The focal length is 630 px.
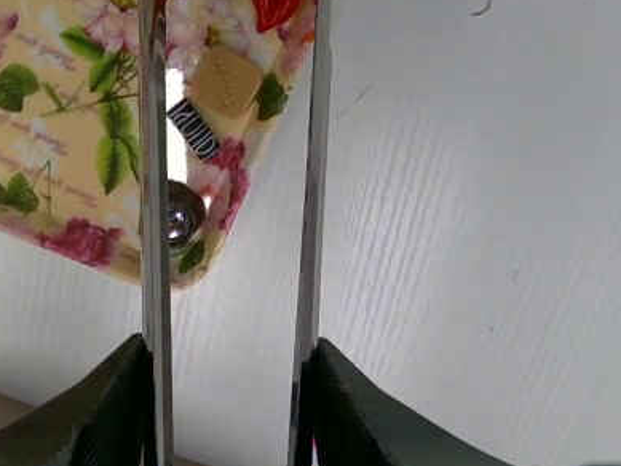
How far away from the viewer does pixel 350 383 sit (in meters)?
0.109

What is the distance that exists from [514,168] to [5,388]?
0.869 ft

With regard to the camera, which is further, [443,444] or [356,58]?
[356,58]

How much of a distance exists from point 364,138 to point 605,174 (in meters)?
0.108

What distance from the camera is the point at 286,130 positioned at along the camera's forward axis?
27.2 cm

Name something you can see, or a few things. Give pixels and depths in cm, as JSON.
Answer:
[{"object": "floral tray", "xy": [47, 192], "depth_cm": 26.8}]

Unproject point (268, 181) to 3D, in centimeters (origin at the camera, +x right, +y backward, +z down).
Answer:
(-1.9, -27.8, -2.3)

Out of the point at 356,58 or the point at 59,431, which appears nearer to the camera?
the point at 59,431

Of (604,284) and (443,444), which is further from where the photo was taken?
(604,284)

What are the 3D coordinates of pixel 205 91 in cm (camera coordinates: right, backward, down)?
(-4.3, -25.2, -5.7)

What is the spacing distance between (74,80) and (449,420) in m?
0.241

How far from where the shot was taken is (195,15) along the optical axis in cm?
25.2

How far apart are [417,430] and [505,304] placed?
0.746 ft

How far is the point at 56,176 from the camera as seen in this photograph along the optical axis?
0.266 metres

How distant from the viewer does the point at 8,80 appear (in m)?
0.252

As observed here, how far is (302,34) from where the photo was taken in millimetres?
250

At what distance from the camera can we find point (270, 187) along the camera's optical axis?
27.8cm

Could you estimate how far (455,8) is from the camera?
26.4 centimetres
